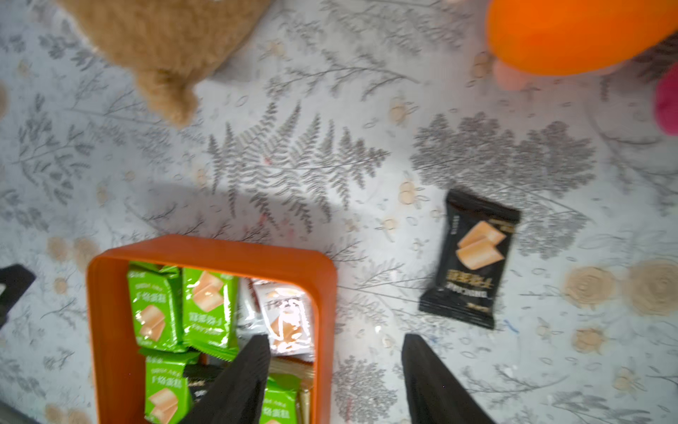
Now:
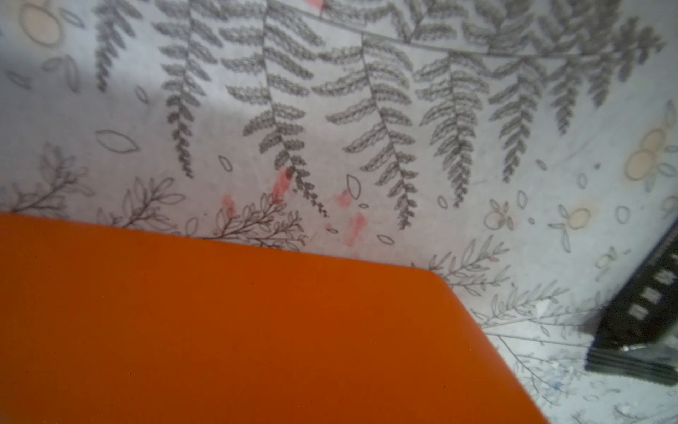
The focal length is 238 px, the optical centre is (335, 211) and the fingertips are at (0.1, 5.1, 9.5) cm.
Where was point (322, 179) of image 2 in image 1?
[275, 215]
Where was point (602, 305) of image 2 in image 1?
[431, 274]
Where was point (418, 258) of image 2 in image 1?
[319, 247]
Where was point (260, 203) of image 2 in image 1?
[256, 226]
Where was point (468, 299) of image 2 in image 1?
[349, 269]
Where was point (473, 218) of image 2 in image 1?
[338, 227]
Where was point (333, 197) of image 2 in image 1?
[280, 222]
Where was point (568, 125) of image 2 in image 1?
[364, 186]
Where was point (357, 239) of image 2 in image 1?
[292, 239]
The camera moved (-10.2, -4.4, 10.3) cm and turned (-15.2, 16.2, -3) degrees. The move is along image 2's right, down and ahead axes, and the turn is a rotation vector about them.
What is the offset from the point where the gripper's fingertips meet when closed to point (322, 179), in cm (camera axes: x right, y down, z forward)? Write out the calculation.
In image 1: (275, 215)
Lens distortion: small
Corrected for the turn = (275, 215) rotated by (15.2, -16.2, 3) degrees = (193, 141)
Disparity in x = 193 - 322 = -129 px
Pixels from centre = 193 - 335 = -142 px
Depth = (focal length * move right - pixels from centre * move ahead) / disparity = (238 * (-10.2) - (-142) * 10.3) / (-129) = (-2427.6 - (-1462.6)) / (-129) = -965 / (-129) = 7.5 cm
Right of the camera = (x - centre x) * depth / focal length = (322 - 335) * 7.5 / 238 = -0.4 cm
Down from the camera = (y - centre y) * depth / focal length = (179 - 211) * 7.5 / 238 = -1.0 cm
From the fingertips = (right, down, depth) - fingertips = (-0.4, -1.0, 7.5) - (0.1, 5.1, 9.5) = (-0.5, -6.1, -2.0) cm
Is that point where the fingertips would close? no
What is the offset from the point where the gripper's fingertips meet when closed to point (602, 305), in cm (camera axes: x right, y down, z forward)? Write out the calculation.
In image 1: (431, 274)
Lens distortion: small
Corrected for the turn = (431, 274) rotated by (15.2, -16.2, 3) degrees = (355, 210)
Disparity in x = 355 - 602 = -247 px
Pixels from centre = 355 - 335 = 20 px
Depth = (focal length * move right - pixels from centre * move ahead) / disparity = (238 * (-10.2) - 20 * 10.3) / (-247) = (-2427.6 - 206) / (-247) = -2633.6 / (-247) = 10.7 cm
Right of the camera ~ 12.0 cm
Down from the camera ~ 3.9 cm
From the fingertips = (right, down, depth) - fingertips = (12.0, 3.9, 10.7) - (0.1, 5.1, 9.5) = (11.9, -1.2, 1.2) cm
Is that point where the fingertips would close? no
